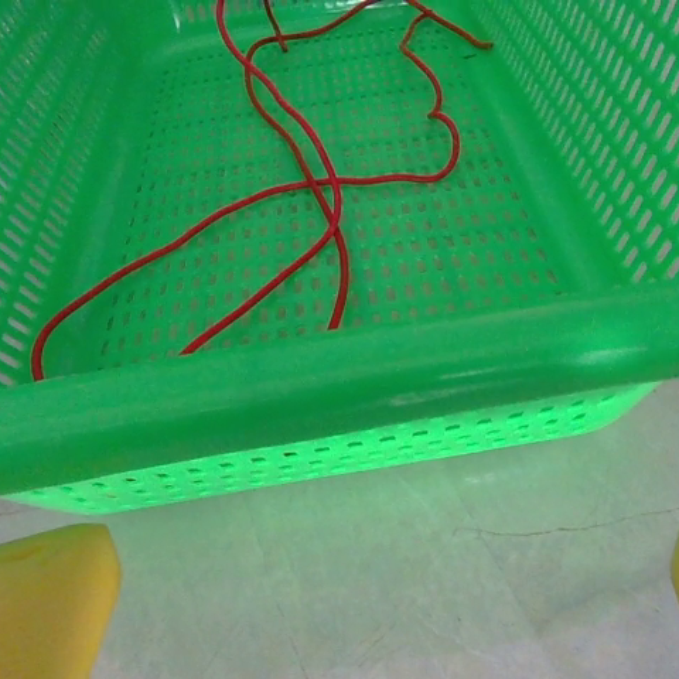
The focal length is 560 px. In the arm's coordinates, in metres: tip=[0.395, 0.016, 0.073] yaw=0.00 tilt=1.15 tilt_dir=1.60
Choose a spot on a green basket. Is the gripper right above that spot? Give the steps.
Green basket: at (365, 384)
Spot straight below the gripper: (409, 635)
Gap right in the image ≈ -0.001 m
Gap up in the image ≈ 0.012 m
Image right, in the arm's axes = (cos(yaw), sin(yaw)) = (cos(0.00), sin(0.00)) = (1.000, 0.000)
Image up, in the arm's axes = (-sin(yaw), cos(yaw)) = (0.000, 1.000)
Move = gap right × image right + gap up × image up = -0.001 × (1.000, 0.000) + 0.012 × (0.000, 1.000) = (-0.001, 0.012) m
New position = tip + move = (0.395, 0.016) + (-0.001, 0.012) = (0.394, 0.028) m
Length of the move = √((-0.001)² + 0.012²) = 0.012 m
Lined up (within 0.02 m)? 0.012 < 0.02, so yes
